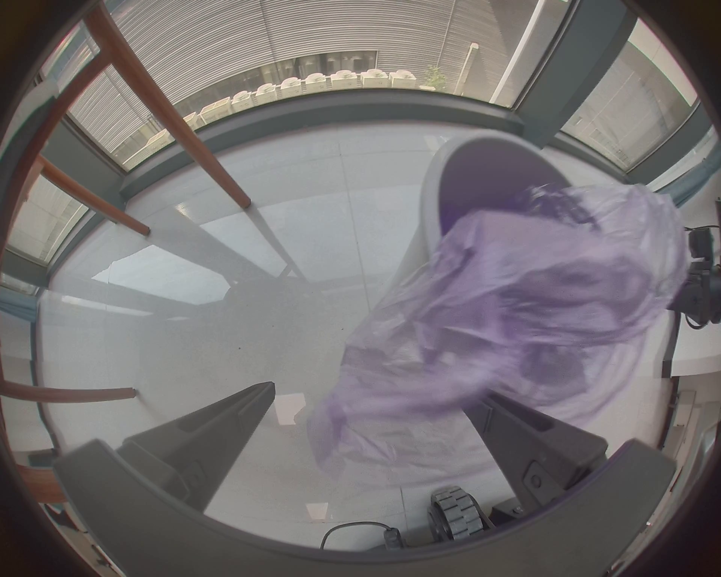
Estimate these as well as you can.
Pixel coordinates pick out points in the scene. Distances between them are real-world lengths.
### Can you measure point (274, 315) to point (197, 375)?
about 204 millimeters

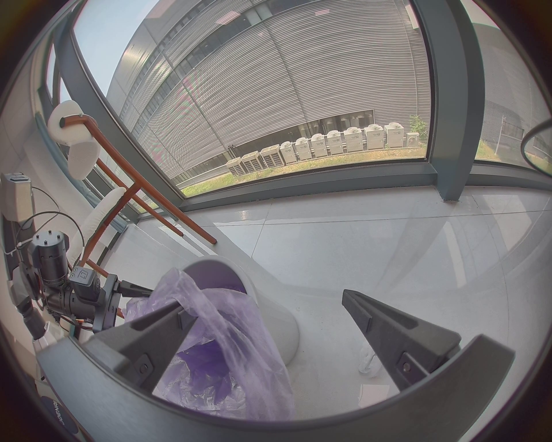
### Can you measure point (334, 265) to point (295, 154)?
about 449 millimeters

